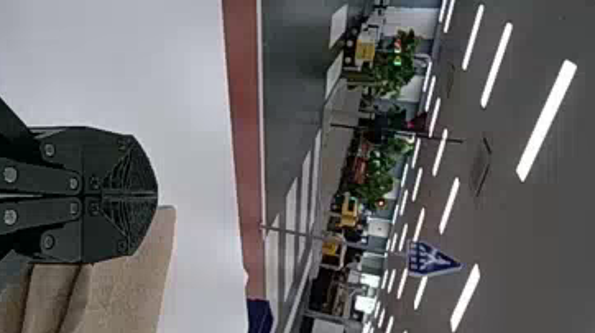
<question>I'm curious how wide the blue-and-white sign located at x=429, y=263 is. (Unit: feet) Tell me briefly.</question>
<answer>Looks like 1.5 feet.</answer>
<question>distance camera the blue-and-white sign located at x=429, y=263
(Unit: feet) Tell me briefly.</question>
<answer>Roughly 10.8 feet.</answer>
